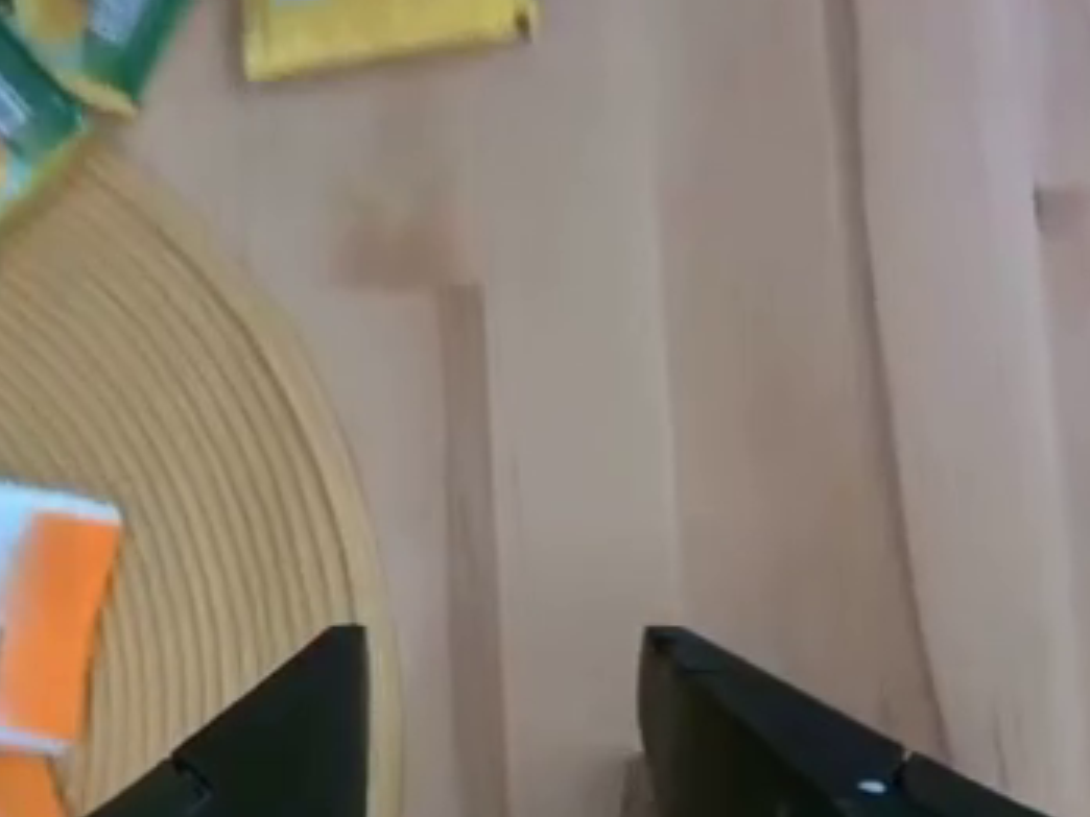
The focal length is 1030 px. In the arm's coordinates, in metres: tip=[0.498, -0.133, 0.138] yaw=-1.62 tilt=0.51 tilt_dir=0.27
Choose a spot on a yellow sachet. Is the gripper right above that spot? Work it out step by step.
Yellow sachet: pixel (346, 7)
Spot straight below the gripper: (566, 660)
Error right in the image ~ -0.054 m
Error up in the image ~ 0.167 m
Image right, in the arm's axes = (cos(yaw), sin(yaw)) = (cos(-1.62), sin(-1.62)) = (-0.049, -0.999)
Image up, in the arm's axes = (-sin(yaw), cos(yaw)) = (0.999, -0.049)
Move = error right * image right + error up * image up = -0.054 * (-0.049, -0.999) + 0.167 * (0.999, -0.049) = (0.169, 0.046) m
New position = tip + move = (0.498, -0.133) + (0.169, 0.046) = (0.667, -0.087) m
Distance to move = sqrt(0.169**2 + 0.046**2) = 0.175 m
Lined up (within 0.02 m)? 0.175 >= 0.02, so no
